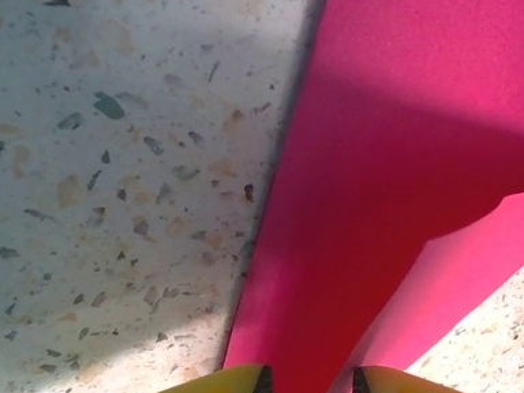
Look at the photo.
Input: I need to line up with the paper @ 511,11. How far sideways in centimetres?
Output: The off-center distance of the paper from the gripper centerline is 3.9 centimeters to the right.
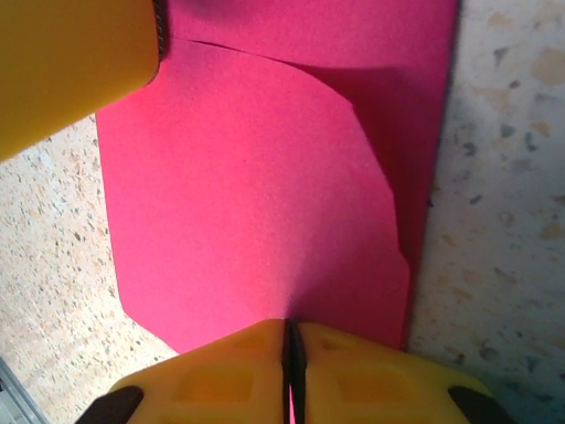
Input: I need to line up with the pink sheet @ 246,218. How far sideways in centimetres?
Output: The off-center distance of the pink sheet @ 246,218 from the gripper centerline is 1.0 centimeters to the left.
